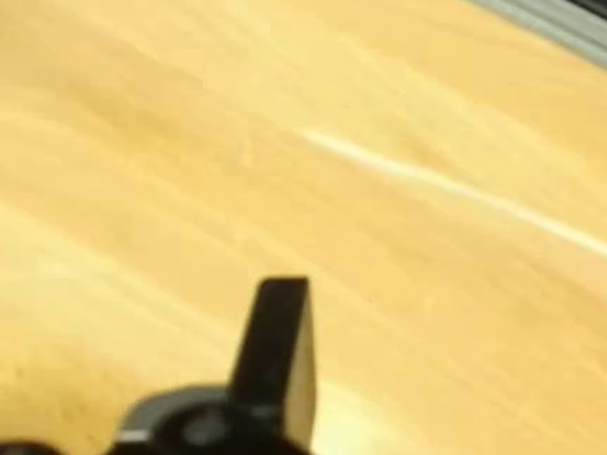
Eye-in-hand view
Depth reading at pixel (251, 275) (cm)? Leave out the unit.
42.7
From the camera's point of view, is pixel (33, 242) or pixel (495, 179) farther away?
pixel (33, 242)
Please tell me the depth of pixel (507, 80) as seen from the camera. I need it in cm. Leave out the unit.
37.8
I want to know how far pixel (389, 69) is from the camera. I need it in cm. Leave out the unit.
39.5
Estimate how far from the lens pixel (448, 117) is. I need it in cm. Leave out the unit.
38.8
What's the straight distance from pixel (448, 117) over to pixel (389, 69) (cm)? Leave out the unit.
2.9
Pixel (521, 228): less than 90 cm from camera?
yes
